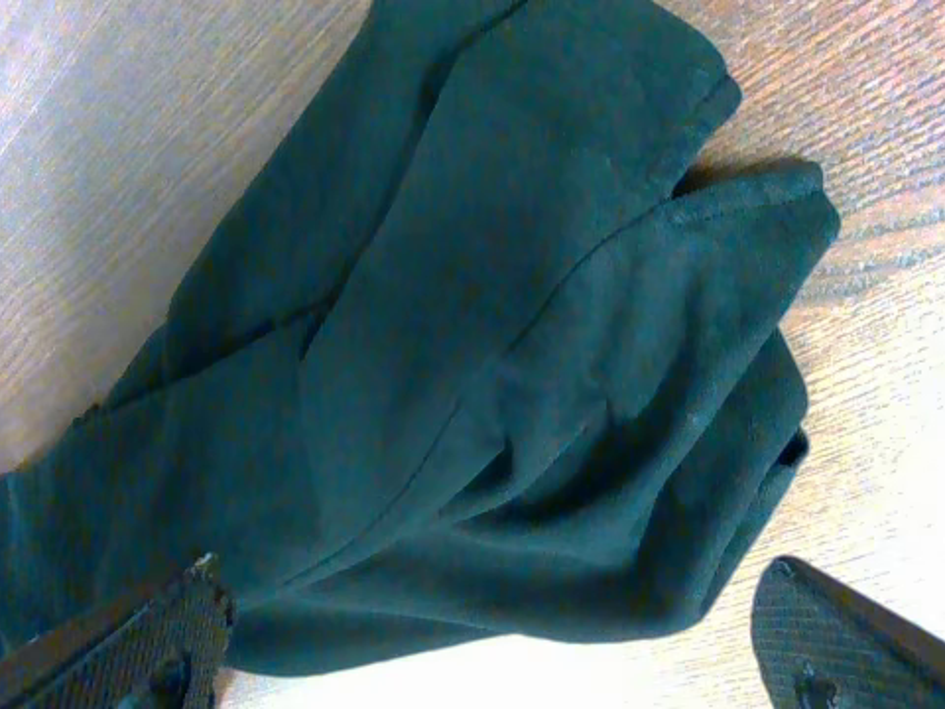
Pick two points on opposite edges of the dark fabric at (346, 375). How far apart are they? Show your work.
Real span ≈ 25.0 cm
Endpoints: (326, 82), (366, 660)
Span in the image = sqrt((366 - 326)^2 + (660 - 82)^2) = 579 px
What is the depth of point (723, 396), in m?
0.199
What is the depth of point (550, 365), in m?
0.210
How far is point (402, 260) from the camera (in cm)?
23.5
